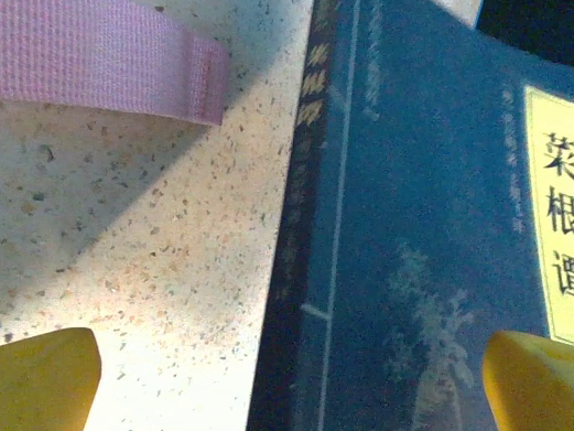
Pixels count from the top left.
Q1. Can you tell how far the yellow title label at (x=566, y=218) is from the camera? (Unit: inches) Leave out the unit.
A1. 5.8

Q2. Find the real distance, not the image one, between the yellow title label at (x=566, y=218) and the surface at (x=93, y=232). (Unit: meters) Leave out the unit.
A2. 0.152

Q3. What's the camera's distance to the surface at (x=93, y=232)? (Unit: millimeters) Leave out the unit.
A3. 117

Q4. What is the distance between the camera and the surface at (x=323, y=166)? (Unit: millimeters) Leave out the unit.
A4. 86

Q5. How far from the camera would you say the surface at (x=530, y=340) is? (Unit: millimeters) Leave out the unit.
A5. 84

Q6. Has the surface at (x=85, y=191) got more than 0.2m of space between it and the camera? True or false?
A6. False

